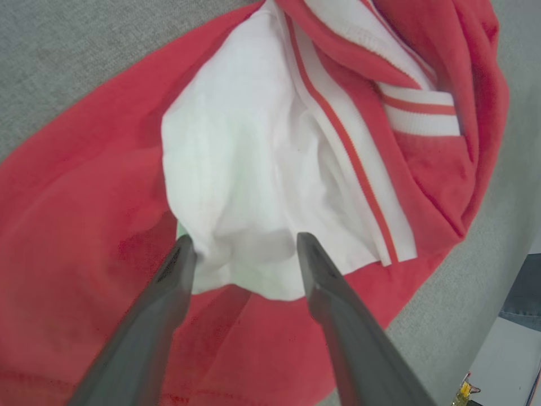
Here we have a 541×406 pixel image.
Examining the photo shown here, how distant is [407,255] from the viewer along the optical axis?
0.15 m

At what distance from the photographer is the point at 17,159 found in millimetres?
101

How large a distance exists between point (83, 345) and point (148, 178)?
0.242 ft

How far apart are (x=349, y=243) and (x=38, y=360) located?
0.15m

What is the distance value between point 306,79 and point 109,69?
94mm

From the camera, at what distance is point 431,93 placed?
12.6cm

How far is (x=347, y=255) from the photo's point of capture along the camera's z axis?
5.95 inches

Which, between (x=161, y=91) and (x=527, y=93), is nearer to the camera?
(x=161, y=91)

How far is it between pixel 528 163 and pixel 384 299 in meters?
0.27

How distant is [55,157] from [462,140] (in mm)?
180

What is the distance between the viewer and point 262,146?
0.392ft

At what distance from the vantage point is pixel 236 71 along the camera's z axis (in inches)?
4.90

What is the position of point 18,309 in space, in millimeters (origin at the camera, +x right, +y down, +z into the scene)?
(-98, 42, 100)

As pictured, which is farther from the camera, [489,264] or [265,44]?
[489,264]

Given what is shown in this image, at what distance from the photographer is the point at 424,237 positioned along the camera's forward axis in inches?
5.64

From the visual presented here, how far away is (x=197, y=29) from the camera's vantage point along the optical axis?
0.13 metres

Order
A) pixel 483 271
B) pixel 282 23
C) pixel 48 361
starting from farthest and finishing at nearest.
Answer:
1. pixel 483 271
2. pixel 282 23
3. pixel 48 361

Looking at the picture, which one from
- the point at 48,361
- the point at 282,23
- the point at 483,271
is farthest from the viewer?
the point at 483,271

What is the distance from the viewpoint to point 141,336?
64 millimetres

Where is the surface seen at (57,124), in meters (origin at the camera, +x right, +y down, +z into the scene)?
(-0.089, -0.033, 0.107)

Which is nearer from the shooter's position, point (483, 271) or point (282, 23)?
point (282, 23)

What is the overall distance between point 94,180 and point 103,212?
1.4 cm

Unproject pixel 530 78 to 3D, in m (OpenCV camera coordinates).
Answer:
(0.293, -0.140, 0.313)
